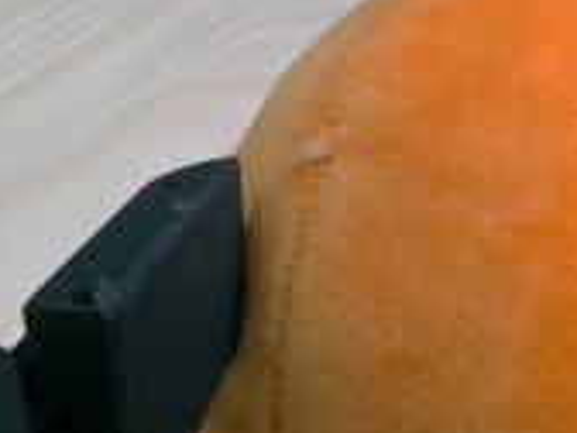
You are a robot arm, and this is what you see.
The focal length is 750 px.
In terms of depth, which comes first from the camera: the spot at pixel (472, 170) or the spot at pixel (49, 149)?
Pretty sure it's the spot at pixel (472, 170).
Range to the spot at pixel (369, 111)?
Somewhere near 7.9 centimeters.
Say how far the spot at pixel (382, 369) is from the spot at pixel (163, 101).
The distance is about 15.7 centimeters.
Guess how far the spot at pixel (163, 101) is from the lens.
21.7 centimeters from the camera.
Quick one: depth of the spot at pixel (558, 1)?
Close to 7.7 centimeters.
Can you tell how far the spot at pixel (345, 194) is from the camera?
7.7 centimeters, roughly.
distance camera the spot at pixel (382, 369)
Roughly 7.4 centimeters from the viewpoint.
